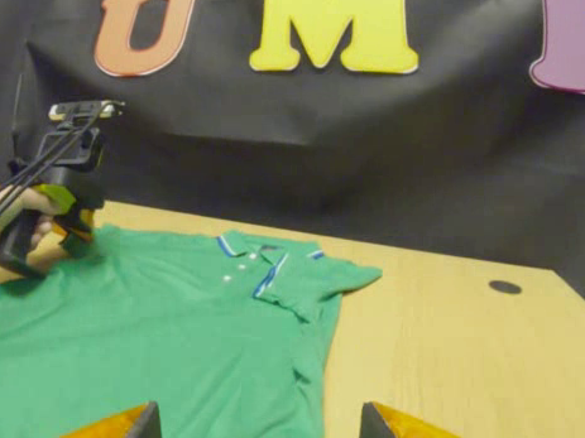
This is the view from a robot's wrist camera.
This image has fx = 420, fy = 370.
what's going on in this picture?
a green shirt with a striped collar lies on a wooden table in front of a black backdrop with colorful letters, while another gripper held by a hand reaches in from the left.
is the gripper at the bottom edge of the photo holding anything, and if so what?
nothing that can be seen
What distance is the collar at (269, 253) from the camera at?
59.6 centimeters
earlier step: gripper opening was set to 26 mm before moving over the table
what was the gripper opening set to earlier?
26 mm
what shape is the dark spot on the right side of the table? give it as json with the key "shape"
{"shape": "oval"}
